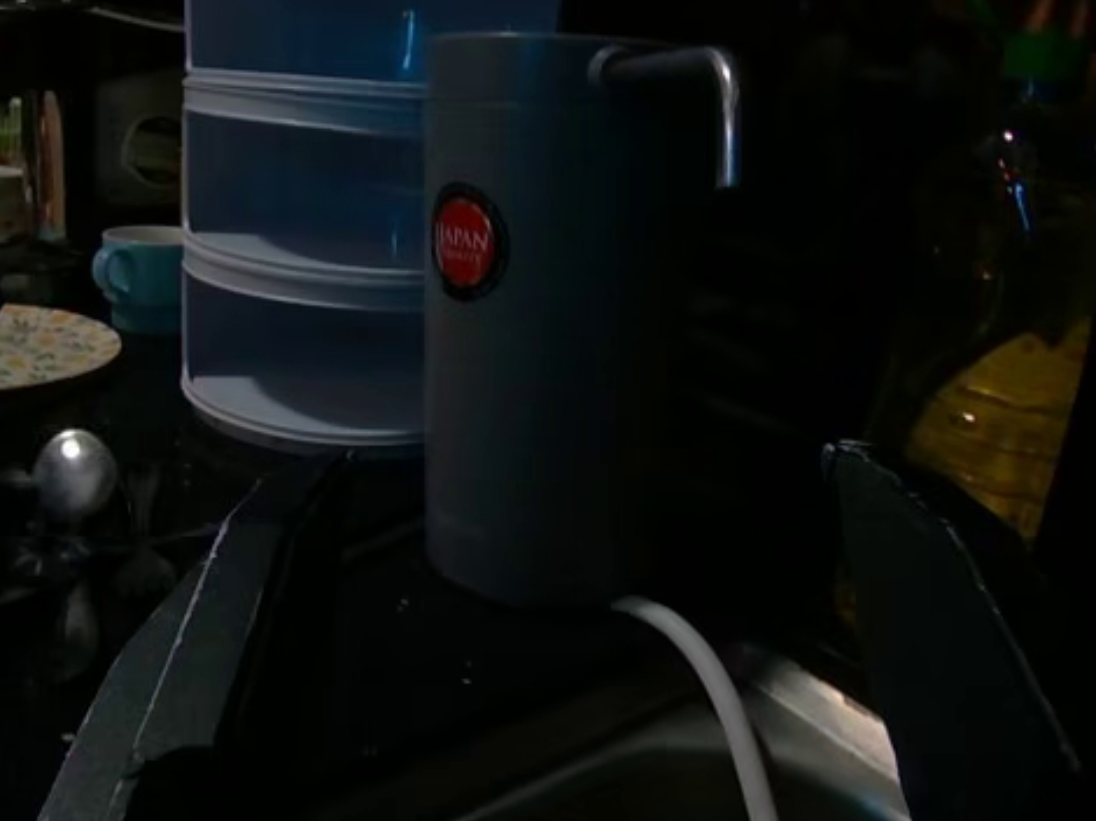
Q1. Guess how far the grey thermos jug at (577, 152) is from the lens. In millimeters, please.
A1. 360 millimeters

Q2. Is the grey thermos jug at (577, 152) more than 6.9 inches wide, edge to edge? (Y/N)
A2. N

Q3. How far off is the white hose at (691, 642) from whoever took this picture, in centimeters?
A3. 39.3 centimeters

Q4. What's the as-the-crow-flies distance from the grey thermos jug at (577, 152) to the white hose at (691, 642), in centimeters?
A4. 20.7 centimeters

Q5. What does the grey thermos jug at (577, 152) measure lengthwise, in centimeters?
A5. 23.2 centimeters

